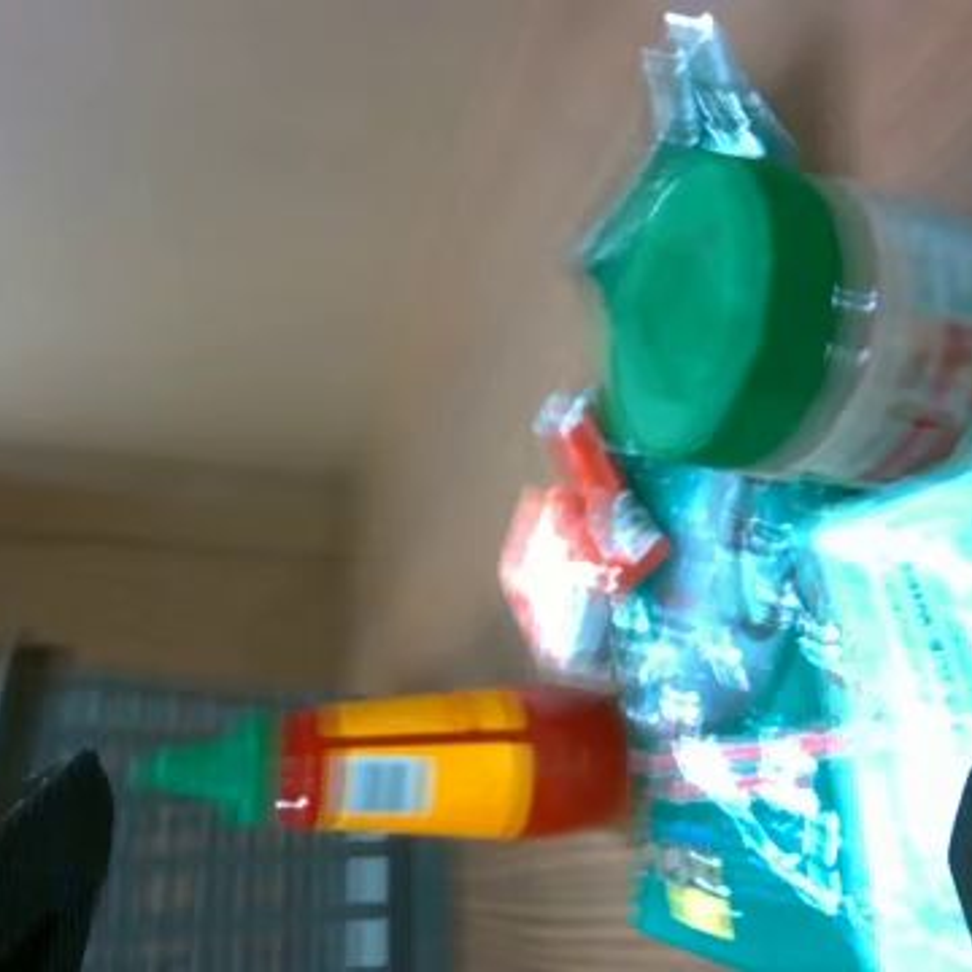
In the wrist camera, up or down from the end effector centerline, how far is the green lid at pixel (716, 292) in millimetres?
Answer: Up by 33 millimetres.
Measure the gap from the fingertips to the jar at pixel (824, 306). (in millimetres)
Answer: 111 millimetres.
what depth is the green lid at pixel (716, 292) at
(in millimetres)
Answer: 175 millimetres.
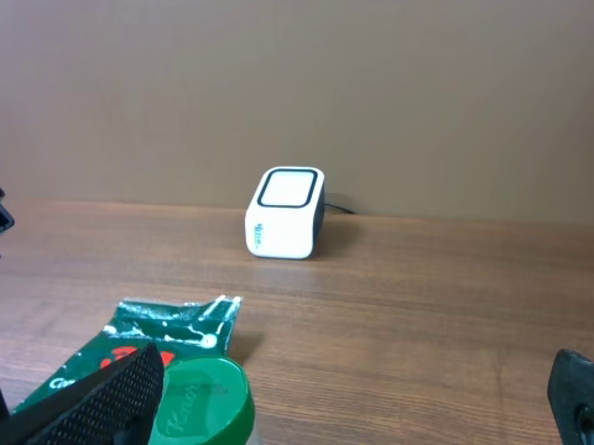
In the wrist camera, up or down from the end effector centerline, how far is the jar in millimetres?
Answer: Down by 65 millimetres.
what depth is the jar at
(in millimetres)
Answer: 161 millimetres.
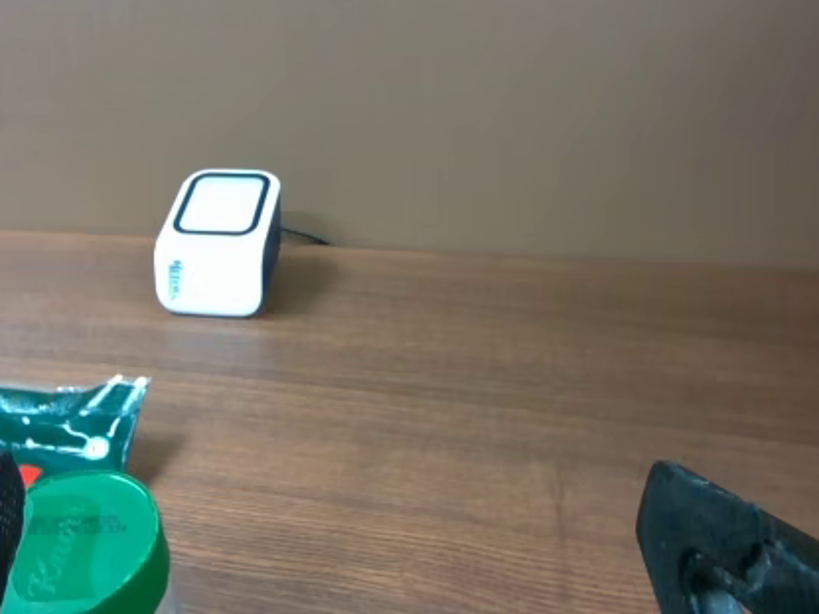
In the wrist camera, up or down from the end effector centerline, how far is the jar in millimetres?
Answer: Down by 64 millimetres.
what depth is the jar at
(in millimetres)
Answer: 161 millimetres.
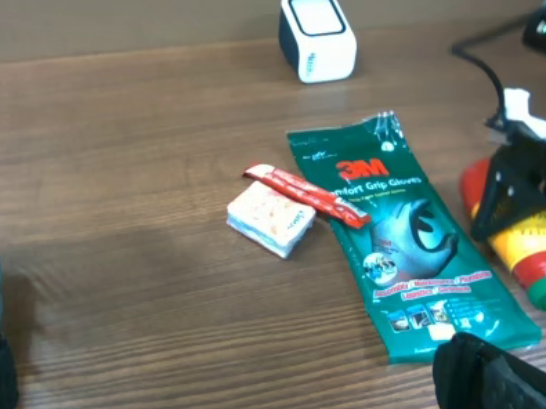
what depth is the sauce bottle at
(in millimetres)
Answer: 367 millimetres.
